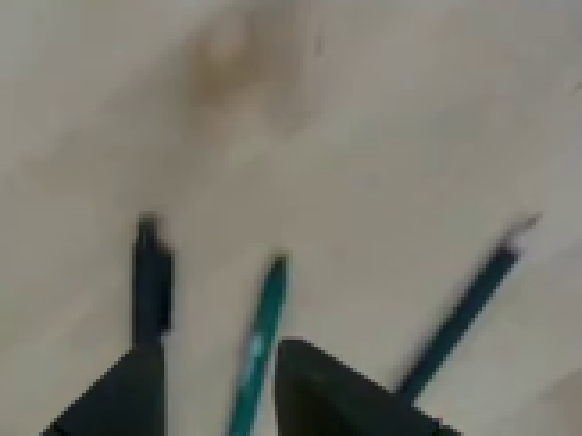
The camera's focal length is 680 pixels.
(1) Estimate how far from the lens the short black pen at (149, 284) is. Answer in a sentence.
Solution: The camera's distance to the short black pen at (149, 284) comes out to 22.5 cm.
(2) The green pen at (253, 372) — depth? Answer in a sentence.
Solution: The range from the camera to the green pen at (253, 372) is 24.5 cm.
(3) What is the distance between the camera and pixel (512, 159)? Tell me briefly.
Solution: The range from the camera to pixel (512, 159) is 24.8 cm.
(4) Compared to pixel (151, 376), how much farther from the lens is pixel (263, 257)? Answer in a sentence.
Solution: The difference in camera distance, pixel (263, 257) minus pixel (151, 376), is 14.9 cm.
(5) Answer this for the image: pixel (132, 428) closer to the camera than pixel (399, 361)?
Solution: yes
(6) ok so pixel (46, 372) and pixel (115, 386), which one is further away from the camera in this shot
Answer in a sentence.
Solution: Seen from the camera, of pixel (46, 372) and pixel (115, 386) the further one is pixel (46, 372).
